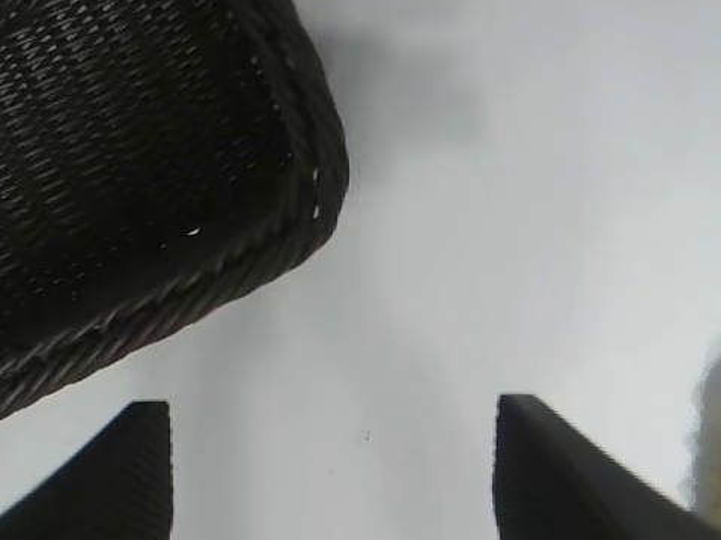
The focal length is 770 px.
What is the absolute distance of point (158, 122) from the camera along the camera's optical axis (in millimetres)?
339

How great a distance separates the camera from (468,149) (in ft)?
1.074

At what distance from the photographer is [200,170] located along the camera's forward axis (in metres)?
0.334

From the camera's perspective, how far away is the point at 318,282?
341 mm

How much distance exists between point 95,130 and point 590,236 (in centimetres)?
22.1

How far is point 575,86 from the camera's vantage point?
0.319 meters

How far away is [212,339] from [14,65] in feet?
0.518

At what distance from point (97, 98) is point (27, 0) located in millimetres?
56

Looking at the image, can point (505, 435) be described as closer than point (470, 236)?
Yes

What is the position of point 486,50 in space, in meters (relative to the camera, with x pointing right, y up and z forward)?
(0.053, 0.092, 0.326)

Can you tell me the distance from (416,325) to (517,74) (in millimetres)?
113

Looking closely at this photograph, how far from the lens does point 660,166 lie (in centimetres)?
31.4

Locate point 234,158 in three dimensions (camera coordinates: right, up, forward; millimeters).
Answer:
(-55, 48, 330)

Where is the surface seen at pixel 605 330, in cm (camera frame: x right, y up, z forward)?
(9.8, -2.4, 31.9)

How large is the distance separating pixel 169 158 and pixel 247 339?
8.8 cm

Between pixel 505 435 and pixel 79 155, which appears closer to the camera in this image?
pixel 505 435

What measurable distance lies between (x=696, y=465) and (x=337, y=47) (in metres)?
0.225

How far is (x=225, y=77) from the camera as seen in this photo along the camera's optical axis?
1.090 ft

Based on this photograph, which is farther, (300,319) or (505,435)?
(300,319)

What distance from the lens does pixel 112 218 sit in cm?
34.2

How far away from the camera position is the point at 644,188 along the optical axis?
0.315 meters
